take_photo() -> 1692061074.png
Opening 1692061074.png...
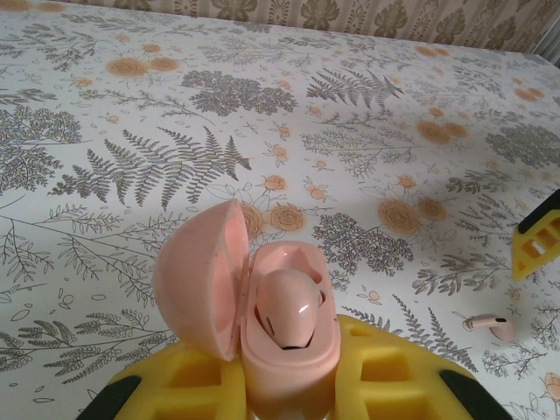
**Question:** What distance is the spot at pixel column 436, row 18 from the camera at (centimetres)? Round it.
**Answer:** 63 cm

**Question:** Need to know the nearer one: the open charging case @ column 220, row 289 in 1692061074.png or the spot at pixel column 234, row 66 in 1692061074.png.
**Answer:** the open charging case @ column 220, row 289 in 1692061074.png

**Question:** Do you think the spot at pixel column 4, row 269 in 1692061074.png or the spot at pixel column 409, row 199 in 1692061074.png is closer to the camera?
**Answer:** the spot at pixel column 4, row 269 in 1692061074.png

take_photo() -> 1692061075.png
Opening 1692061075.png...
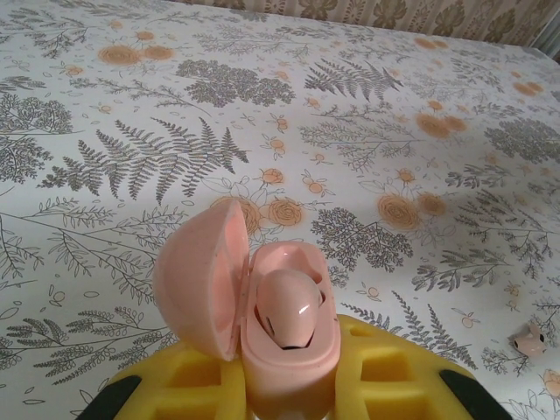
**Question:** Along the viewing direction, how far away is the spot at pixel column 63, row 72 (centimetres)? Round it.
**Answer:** 32 cm

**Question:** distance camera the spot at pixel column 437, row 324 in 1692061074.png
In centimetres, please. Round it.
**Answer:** 25 cm

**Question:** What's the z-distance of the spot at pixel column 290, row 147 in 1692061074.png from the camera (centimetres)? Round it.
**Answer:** 34 cm

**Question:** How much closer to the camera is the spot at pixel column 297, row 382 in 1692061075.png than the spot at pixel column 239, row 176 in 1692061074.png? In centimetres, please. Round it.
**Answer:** 24 cm

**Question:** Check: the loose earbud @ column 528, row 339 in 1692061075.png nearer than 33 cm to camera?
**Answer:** yes

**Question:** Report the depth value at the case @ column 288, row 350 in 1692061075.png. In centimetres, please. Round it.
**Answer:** 6 cm

